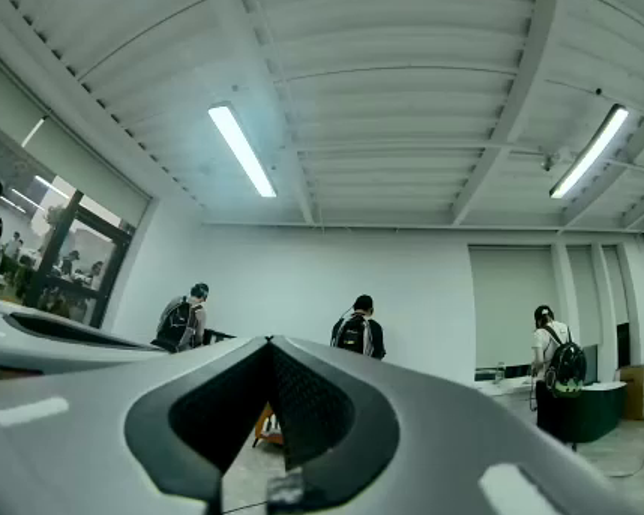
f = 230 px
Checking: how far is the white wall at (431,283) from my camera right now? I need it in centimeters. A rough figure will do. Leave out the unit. 276
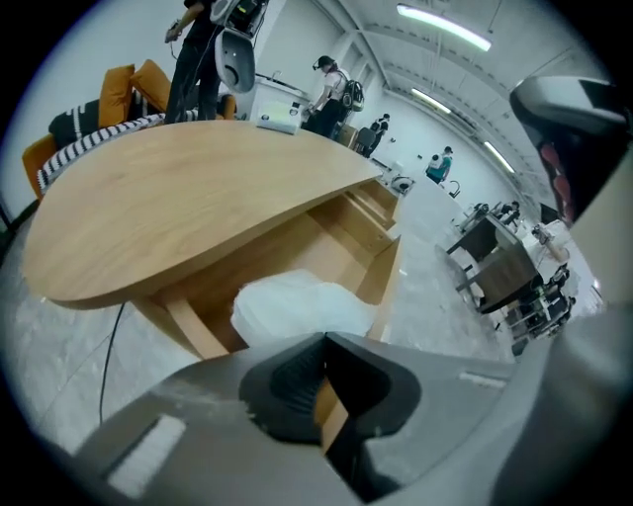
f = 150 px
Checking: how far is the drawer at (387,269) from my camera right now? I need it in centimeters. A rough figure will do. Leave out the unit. 23
